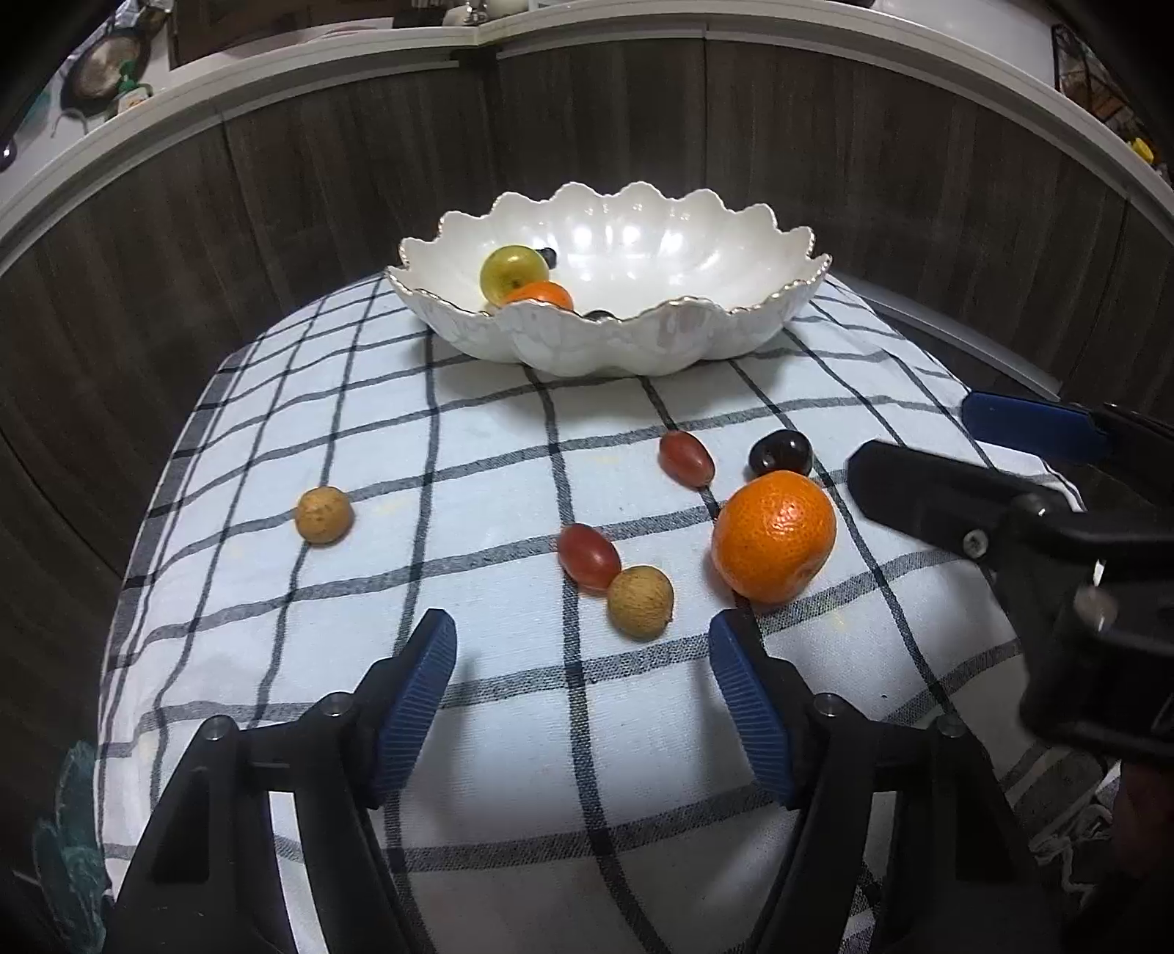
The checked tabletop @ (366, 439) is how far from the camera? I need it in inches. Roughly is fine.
I'd estimate 9 inches.

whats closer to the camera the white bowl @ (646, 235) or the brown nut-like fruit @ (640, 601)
It looks like the brown nut-like fruit is nearer.

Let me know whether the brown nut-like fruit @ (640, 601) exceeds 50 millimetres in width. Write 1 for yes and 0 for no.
0

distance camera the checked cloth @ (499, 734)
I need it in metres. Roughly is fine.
It's 0.13 metres away.

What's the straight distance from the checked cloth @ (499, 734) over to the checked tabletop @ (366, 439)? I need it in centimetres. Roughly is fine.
Somewhere around 17 centimetres.

